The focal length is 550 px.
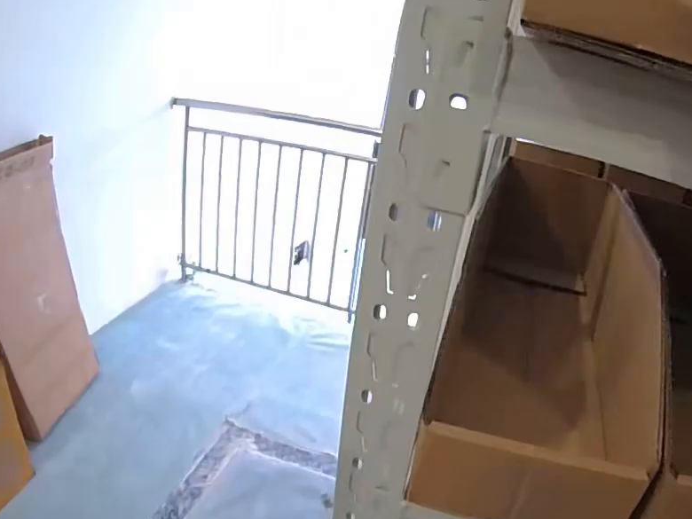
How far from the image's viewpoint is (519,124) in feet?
0.801

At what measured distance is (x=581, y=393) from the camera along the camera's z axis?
47.9 centimetres

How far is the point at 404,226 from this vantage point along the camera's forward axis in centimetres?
28.4

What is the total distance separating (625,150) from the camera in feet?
0.755

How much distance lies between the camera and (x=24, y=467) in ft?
5.894

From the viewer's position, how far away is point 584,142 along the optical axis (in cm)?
23.7

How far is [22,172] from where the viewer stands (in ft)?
6.400

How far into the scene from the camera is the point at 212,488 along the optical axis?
2.003 meters

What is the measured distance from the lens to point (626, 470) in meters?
0.282
